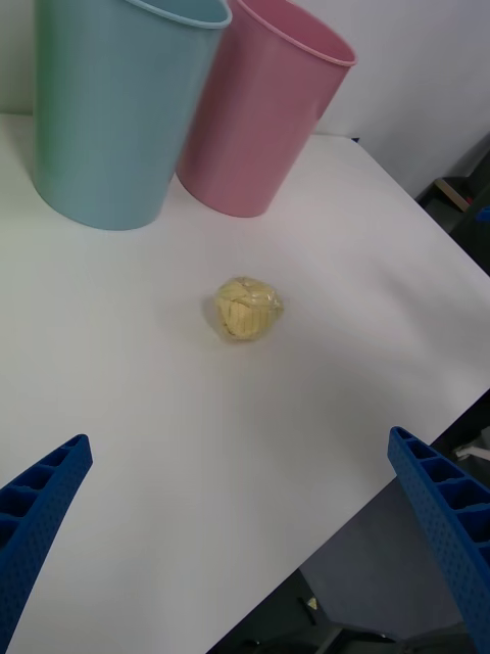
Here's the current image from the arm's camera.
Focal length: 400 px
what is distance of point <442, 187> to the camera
Somewhere near 1.456 meters.
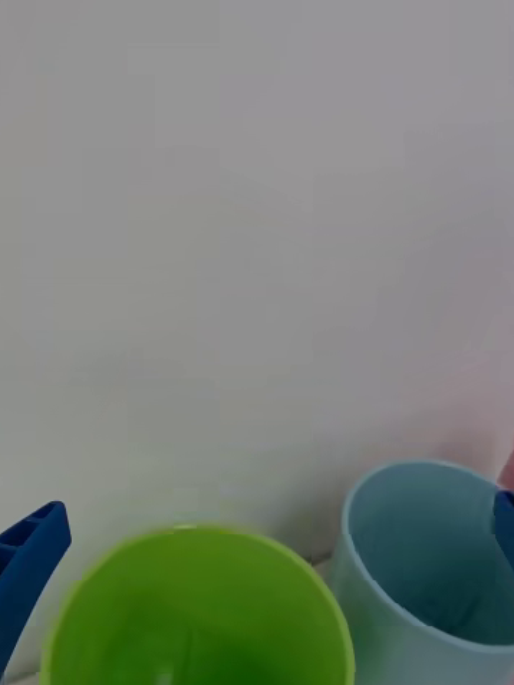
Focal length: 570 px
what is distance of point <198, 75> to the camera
Somewhere near 0.346 meters.
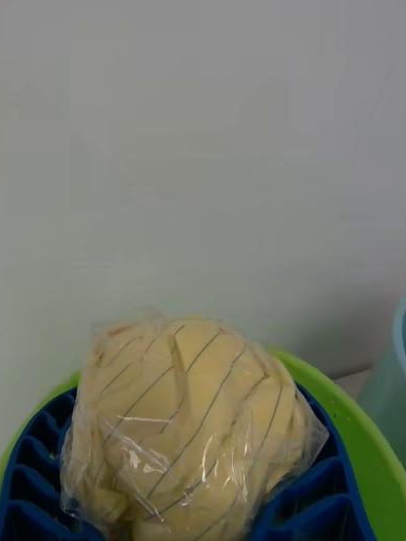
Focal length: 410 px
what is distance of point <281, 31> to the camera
Somewhere near 0.235 meters.
